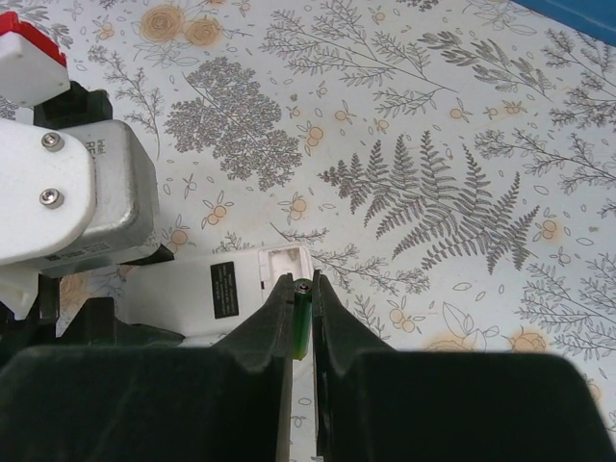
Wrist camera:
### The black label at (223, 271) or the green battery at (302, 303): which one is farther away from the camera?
The black label is further.

